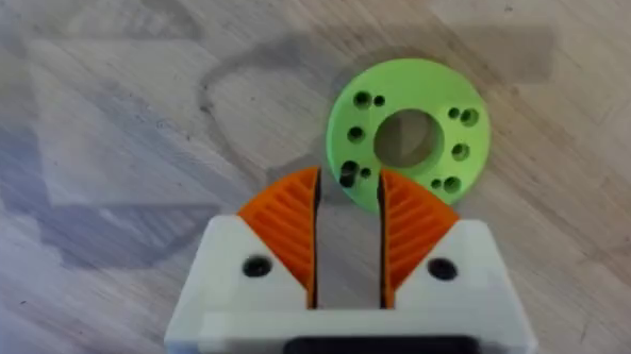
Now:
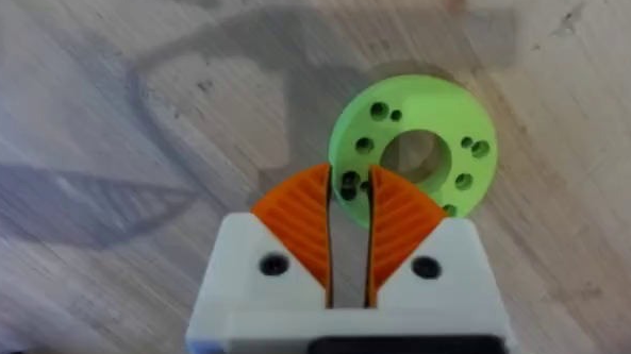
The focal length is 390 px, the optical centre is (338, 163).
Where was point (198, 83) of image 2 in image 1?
[201, 107]
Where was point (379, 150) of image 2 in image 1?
[370, 136]
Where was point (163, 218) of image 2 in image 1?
[193, 232]
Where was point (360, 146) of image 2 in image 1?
[352, 136]
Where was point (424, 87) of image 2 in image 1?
[399, 69]
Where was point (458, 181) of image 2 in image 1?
[455, 152]
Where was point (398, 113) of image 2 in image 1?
[381, 98]
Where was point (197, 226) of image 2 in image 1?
hidden
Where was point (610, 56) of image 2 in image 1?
[590, 1]
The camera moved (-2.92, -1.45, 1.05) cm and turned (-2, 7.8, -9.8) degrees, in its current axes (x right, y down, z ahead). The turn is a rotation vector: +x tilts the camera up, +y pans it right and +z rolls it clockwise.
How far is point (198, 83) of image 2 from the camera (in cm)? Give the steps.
Match in image 1: (201, 107)
Lens distortion: small
Corrected for the turn = (201, 107) rotated by (2, -7.8, 9.8) degrees = (151, 61)
Parallax in x = 151 - 198 = -47 px
Pixels from centre = 151 - 338 = -187 px
Depth = (focal length · move right - pixels from centre · move ahead) / parallax = (390 · (-2.92) - (-187) · 1.05) / (-47) = (-1138.8 - (-196.35)) / (-47) = -942.45 / (-47) = 20.1 cm
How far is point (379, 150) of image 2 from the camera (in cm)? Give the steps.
Match in image 1: (370, 136)
Lens distortion: small
Corrected for the turn = (370, 136) rotated by (2, -7.8, 9.8) degrees = (322, 124)
Parallax in x = 322 - 379 = -57 px
Pixels from centre = 322 - 338 = -16 px
Depth = (focal length · move right - pixels from centre · move ahead) / parallax = (390 · (-2.92) - (-16) · 1.05) / (-57) = (-1138.8 - (-16.8)) / (-57) = -1122 / (-57) = 19.7 cm
